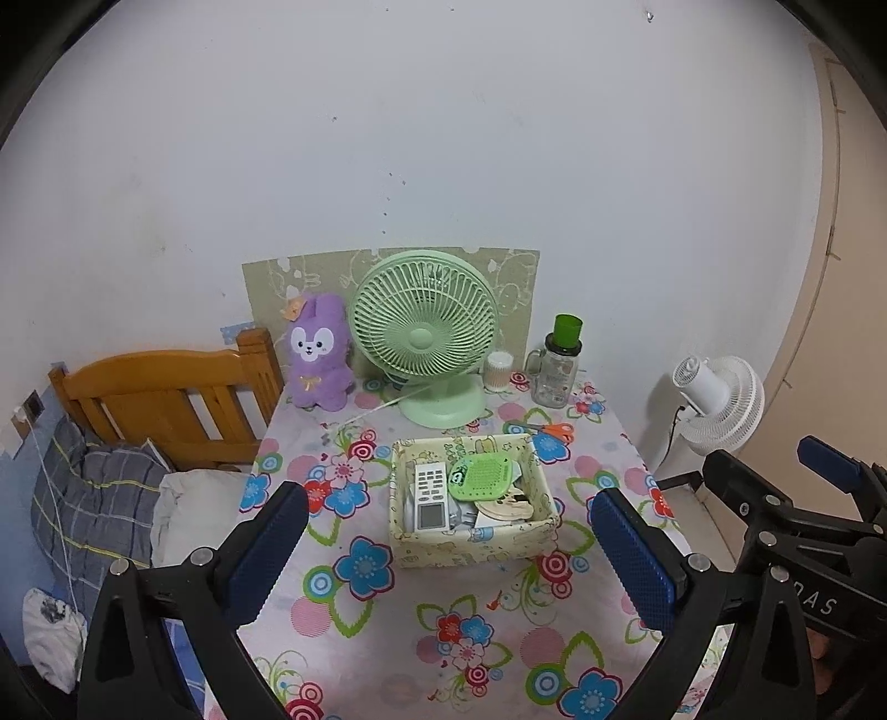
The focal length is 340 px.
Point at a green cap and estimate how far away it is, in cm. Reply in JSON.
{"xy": [567, 330], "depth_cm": 57.6}
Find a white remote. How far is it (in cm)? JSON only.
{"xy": [429, 495], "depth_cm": 43.1}
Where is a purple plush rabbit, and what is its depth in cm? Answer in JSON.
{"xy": [319, 354], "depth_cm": 59.9}
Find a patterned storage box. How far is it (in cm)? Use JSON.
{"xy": [472, 545], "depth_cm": 36.1}
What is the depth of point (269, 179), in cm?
46.8
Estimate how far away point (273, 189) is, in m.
0.481
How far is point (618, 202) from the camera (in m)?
0.562
